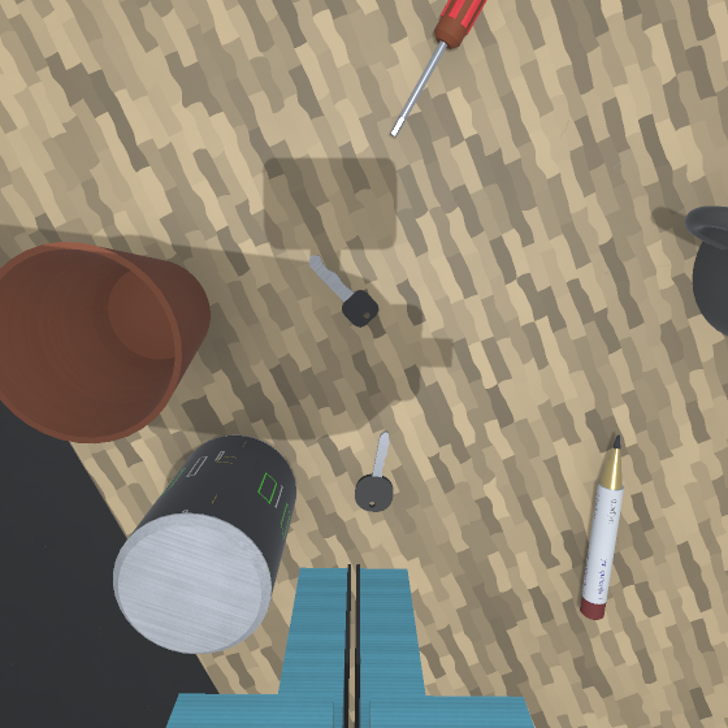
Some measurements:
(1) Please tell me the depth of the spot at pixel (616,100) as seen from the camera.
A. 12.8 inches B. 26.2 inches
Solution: A. 12.8 inches
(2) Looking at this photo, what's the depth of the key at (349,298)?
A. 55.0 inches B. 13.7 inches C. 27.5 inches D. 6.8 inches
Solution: B. 13.7 inches
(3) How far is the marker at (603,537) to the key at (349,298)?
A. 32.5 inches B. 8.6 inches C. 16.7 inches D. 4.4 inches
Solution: B. 8.6 inches
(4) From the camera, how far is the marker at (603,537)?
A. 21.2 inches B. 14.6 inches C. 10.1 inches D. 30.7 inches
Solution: B. 14.6 inches
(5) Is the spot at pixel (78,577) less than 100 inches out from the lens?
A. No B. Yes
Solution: B. Yes
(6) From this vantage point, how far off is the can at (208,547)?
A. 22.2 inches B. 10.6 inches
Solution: B. 10.6 inches
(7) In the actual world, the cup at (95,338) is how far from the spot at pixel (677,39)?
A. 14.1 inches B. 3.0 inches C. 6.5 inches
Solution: A. 14.1 inches
